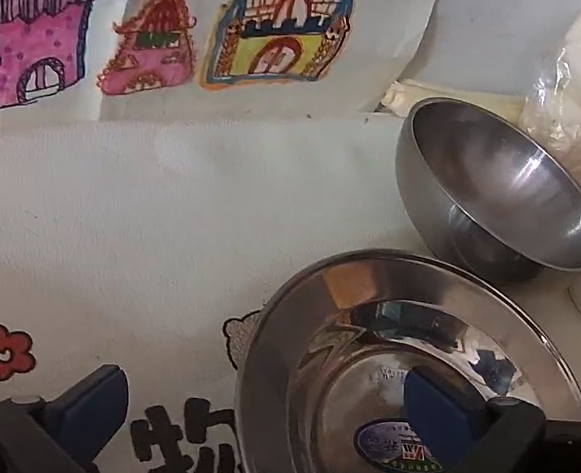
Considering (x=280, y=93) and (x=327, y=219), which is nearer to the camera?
(x=327, y=219)

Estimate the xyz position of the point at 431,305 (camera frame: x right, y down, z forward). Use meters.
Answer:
(0.061, 0.029, 0.224)

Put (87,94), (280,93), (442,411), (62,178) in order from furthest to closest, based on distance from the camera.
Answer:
1. (280,93)
2. (87,94)
3. (62,178)
4. (442,411)

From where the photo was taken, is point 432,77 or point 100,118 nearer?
point 100,118

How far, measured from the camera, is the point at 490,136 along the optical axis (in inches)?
11.63

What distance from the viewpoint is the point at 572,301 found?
298mm

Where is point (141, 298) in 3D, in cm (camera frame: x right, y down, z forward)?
(-5.7, 2.3, 19.8)

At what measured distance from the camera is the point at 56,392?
160 millimetres

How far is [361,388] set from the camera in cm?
20.5

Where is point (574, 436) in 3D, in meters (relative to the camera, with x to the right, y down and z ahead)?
(0.053, 0.037, 0.084)

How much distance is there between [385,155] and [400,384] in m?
0.153

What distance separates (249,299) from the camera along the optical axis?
0.216 m

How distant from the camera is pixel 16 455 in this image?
0.072 metres

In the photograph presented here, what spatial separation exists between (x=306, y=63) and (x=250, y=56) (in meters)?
0.037

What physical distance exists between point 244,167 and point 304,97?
0.073 meters

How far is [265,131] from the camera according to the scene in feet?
0.953

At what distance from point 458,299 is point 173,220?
0.129m

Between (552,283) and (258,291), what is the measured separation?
141 mm

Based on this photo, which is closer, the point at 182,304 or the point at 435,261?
the point at 182,304

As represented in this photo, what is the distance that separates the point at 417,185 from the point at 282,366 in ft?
0.365

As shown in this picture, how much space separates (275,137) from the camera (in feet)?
0.951

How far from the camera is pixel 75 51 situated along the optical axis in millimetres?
223

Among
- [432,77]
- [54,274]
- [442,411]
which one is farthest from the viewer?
[432,77]
